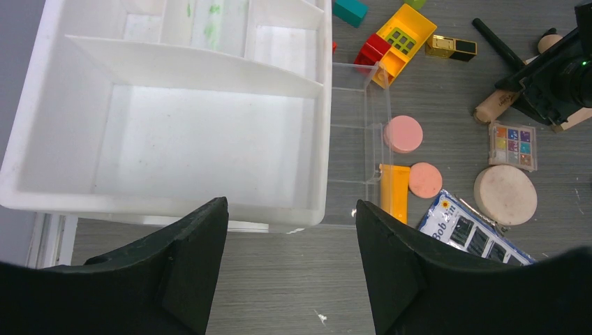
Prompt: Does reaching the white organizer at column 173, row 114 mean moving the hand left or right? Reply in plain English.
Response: Horizontally, the white organizer is offset from the gripper to the left.

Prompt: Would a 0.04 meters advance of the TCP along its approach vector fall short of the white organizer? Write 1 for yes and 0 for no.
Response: 1

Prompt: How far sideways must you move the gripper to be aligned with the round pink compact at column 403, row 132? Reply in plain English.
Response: The off-center distance of the round pink compact at column 403, row 132 from the gripper centerline is 0.160 meters right.

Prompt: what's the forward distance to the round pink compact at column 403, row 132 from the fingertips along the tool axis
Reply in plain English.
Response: Along where the gripper points, the separation between its tips and the round pink compact at column 403, row 132 is 0.241 meters.

